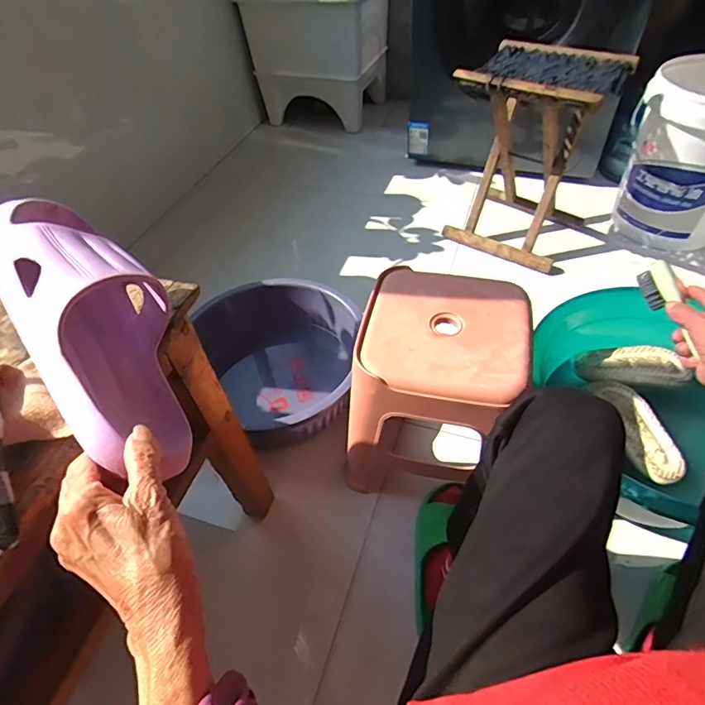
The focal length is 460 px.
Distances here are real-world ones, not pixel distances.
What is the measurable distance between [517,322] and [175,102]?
1740 millimetres

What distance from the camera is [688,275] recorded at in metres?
1.17

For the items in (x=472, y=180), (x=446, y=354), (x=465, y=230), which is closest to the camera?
(x=446, y=354)

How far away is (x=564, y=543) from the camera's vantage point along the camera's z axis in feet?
1.10

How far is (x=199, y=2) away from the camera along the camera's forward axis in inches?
61.08

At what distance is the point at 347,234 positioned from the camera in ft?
4.87

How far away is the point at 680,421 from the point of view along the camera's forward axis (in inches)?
32.01

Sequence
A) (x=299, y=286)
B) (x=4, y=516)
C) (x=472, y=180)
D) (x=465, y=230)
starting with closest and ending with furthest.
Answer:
(x=4, y=516), (x=299, y=286), (x=465, y=230), (x=472, y=180)

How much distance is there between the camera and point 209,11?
157.0 cm

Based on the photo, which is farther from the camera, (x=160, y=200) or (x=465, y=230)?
(x=160, y=200)

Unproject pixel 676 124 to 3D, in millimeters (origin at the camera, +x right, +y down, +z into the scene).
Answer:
(745, -524, 1068)

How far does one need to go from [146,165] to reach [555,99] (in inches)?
66.67

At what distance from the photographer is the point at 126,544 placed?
0.26m

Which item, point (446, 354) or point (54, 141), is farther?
point (54, 141)

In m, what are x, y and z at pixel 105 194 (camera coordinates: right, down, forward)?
(-1.085, -0.696, 2.040)

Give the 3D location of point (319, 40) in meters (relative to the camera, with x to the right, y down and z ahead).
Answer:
(-0.107, -1.018, 1.513)

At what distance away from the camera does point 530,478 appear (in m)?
0.38

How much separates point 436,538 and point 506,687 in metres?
0.45

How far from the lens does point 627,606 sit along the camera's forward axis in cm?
69.4

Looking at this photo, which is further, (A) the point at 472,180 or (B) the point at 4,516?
(A) the point at 472,180

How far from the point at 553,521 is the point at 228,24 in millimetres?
1870

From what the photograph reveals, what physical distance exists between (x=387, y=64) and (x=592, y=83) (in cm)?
111.5

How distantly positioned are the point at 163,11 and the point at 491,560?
1.94 metres
